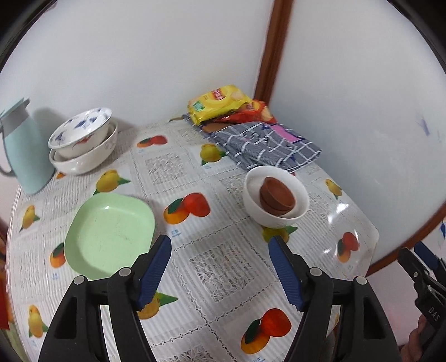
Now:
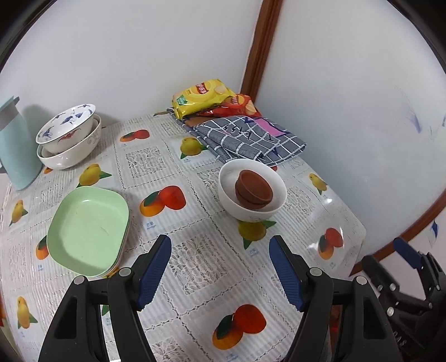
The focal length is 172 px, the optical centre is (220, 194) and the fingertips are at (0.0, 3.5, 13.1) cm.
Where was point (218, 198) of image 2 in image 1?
[243, 205]
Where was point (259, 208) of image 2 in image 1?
[282, 214]
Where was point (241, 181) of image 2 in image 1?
[266, 188]
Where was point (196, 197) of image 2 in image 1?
[220, 204]
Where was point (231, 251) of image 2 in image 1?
[257, 257]
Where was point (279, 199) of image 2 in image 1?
[301, 205]
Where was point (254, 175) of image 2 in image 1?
[277, 182]
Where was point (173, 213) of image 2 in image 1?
[198, 220]
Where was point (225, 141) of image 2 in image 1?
[246, 147]
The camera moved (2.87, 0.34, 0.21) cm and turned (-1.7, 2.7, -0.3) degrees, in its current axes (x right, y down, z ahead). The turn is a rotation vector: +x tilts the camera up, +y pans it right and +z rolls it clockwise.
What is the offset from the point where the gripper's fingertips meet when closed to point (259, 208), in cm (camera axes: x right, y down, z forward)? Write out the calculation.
Same point in image 1: (282, 214)
Lens distortion: too large to triangulate
Estimated depth ≈ 28.3 cm
Right of the camera = (x - centre x) · depth / focal length = (259 - 220) · 28.3 / 172 = 6.4 cm
Down from the camera = (y - centre y) · depth / focal length = (208 - 194) · 28.3 / 172 = 2.3 cm
From the fingertips = (right, down, depth) - fingertips = (6.4, 2.3, 28.3) - (0.0, 3.5, 13.1) = (6.4, -1.2, 15.2) cm
Is that point where the fingertips would close? no
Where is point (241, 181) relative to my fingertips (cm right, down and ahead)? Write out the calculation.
Same point in image 1: (266, 188)
Lens distortion: small
Corrected for the turn = (266, 188) rotated by (1.7, -2.7, 0.3) degrees = (258, 183)
Shift in x = 258 - 241 = 17 px
Pixels from centre = 258 - 220 = 38 px
Depth = (focal length · move right - pixels from centre · move ahead) / shift = (172 · 2.87 - 38 · 0.21) / 17 = (493.64 - 7.98) / 17 = 485.66 / 17 = 28.6 cm
Right of the camera ≈ 3.6 cm
Down from the camera ≈ -2.0 cm
From the fingertips = (right, down, depth) - fingertips = (3.6, -2.0, 28.6) - (0.0, 3.5, 13.1) = (3.6, -5.5, 15.5) cm
Is that point where the fingertips would close? no
